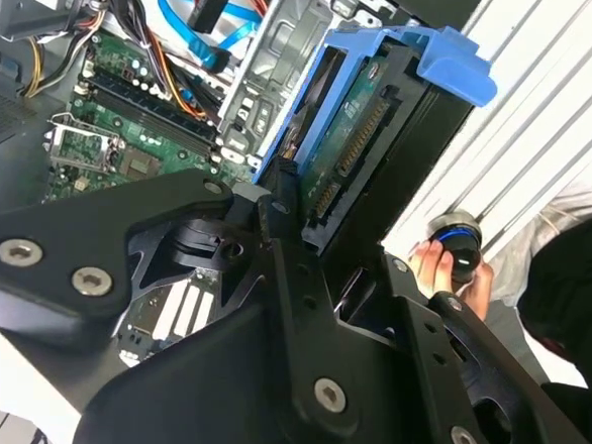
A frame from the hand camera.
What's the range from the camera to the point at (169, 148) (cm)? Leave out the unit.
44.3
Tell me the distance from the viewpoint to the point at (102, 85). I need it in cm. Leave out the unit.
38.1
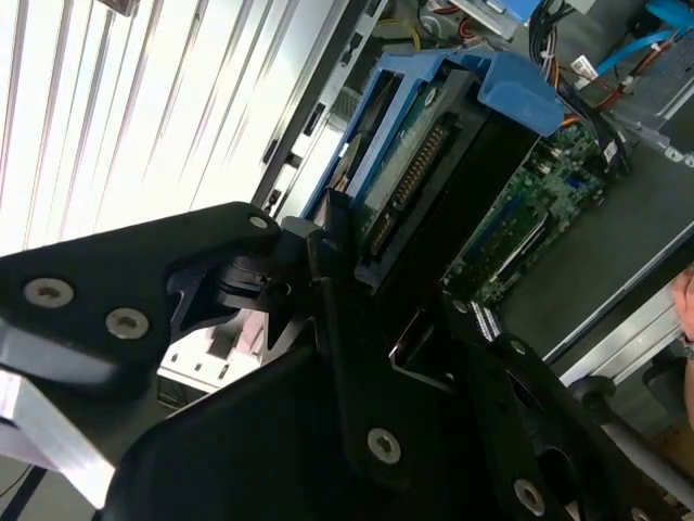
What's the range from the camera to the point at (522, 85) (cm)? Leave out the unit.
9.7
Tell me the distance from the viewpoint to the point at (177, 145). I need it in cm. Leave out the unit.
50.5
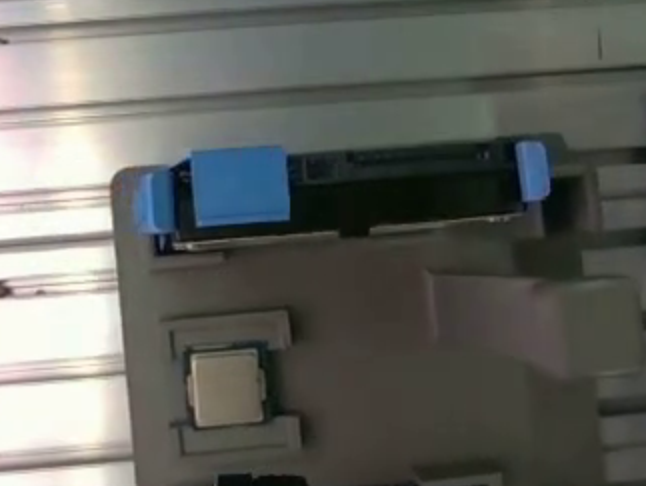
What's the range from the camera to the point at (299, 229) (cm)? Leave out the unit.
22.1
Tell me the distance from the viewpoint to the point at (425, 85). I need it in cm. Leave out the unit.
39.2
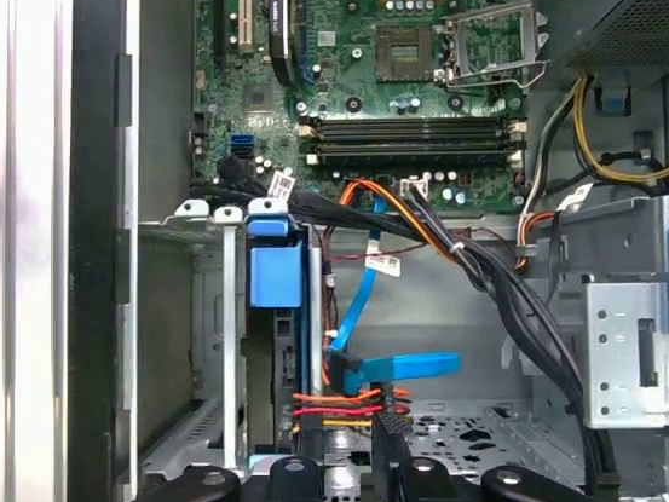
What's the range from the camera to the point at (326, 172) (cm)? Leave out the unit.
35.1
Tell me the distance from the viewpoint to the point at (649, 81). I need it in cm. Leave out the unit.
35.2
